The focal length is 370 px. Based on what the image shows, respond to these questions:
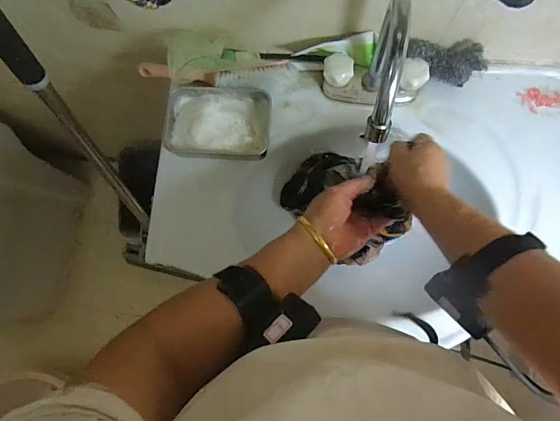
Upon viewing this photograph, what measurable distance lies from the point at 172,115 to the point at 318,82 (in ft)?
0.722

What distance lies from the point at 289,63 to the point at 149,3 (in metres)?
0.323

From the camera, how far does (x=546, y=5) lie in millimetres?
417

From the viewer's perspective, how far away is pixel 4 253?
97.5cm

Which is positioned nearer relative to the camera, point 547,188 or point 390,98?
point 390,98

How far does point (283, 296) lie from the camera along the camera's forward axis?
334mm

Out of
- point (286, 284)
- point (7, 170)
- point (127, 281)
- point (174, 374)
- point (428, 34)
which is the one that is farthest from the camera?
point (127, 281)

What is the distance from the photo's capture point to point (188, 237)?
0.538m

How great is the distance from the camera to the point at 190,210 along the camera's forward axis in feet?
1.770

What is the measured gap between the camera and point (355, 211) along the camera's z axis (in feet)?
1.396

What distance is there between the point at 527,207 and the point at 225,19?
0.475 meters

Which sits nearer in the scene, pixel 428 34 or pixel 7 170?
pixel 428 34

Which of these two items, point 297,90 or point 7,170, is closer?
point 297,90

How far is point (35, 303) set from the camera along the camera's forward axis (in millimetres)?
1064

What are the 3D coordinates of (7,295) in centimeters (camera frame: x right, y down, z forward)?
(-72.0, 22.4, 98.9)

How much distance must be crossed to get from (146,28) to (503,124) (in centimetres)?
51.6

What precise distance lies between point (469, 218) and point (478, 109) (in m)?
0.277

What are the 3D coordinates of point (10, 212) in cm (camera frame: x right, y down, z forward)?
(-70.1, 0.5, 97.4)

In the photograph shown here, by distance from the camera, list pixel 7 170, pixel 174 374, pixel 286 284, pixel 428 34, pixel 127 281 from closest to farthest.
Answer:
1. pixel 174 374
2. pixel 286 284
3. pixel 428 34
4. pixel 7 170
5. pixel 127 281

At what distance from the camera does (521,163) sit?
0.521 meters

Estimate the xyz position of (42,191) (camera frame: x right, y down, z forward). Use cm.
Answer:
(-67.1, -5.3, 105.7)

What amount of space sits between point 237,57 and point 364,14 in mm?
193

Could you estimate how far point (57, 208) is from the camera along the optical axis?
3.643 ft
